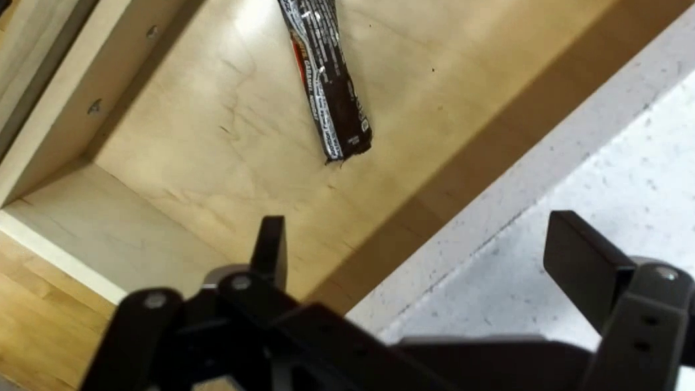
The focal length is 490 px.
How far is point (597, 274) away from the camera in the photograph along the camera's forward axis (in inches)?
5.31

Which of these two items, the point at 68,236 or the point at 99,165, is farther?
the point at 99,165

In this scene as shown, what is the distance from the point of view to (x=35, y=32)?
0.693 feet

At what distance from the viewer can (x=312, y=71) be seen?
293mm

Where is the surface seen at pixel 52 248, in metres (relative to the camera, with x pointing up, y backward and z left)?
(-0.032, -0.284, 0.176)

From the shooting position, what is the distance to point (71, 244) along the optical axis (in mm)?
294

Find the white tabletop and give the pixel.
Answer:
[659, 170]

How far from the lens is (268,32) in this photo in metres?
0.313

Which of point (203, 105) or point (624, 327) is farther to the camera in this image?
point (203, 105)

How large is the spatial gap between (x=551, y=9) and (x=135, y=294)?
294 millimetres

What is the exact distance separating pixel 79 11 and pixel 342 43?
0.514 feet

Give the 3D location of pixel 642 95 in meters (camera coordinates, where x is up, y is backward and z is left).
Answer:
(0.037, -0.181, -0.107)

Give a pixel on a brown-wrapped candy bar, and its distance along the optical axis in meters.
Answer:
(327,70), 0.292 meters

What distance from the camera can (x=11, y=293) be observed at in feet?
4.126

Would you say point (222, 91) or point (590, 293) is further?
point (222, 91)

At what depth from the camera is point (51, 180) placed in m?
0.316

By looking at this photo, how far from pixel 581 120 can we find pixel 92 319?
54.09 inches

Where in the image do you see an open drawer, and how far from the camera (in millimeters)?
(460,70), 320 millimeters

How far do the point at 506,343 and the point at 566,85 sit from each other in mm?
266

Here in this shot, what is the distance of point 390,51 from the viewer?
316 millimetres
